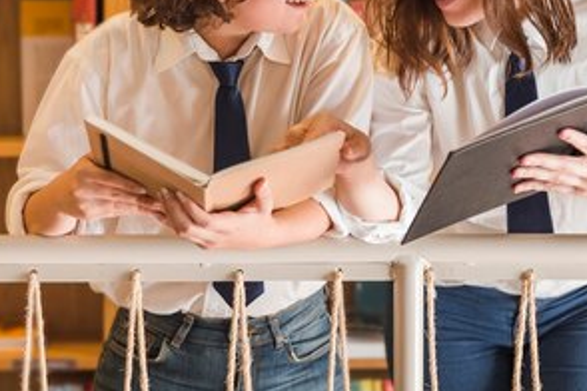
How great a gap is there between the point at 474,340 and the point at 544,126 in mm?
510

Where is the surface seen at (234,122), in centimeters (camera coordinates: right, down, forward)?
(-7, -9, 170)

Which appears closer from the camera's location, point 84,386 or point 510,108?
point 510,108

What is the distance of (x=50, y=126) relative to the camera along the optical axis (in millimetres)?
1735

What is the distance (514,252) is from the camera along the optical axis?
54.8 inches

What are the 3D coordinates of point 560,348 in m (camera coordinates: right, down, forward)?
(0.33, 0.19, 1.81)

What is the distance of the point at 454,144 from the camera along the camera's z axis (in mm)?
1855

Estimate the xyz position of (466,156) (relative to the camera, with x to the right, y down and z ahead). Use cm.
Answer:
(16, -4, 133)

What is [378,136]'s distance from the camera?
1.79 m

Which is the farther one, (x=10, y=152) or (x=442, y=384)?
(x=10, y=152)

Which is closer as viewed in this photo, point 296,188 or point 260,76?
point 296,188

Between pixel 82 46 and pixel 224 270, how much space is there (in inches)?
20.1

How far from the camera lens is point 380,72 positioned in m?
1.82

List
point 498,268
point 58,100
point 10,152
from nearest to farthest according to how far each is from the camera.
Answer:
point 498,268
point 58,100
point 10,152

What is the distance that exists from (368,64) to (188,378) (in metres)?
0.45

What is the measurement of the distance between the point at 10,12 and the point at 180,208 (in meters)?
1.67

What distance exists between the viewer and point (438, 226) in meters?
1.40

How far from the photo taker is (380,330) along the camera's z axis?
283 centimetres

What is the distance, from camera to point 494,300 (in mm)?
1825

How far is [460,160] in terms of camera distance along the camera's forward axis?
133cm

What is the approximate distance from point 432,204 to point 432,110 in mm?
497

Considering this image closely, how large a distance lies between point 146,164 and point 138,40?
41 centimetres

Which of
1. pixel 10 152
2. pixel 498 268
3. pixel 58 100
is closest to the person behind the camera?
pixel 498 268
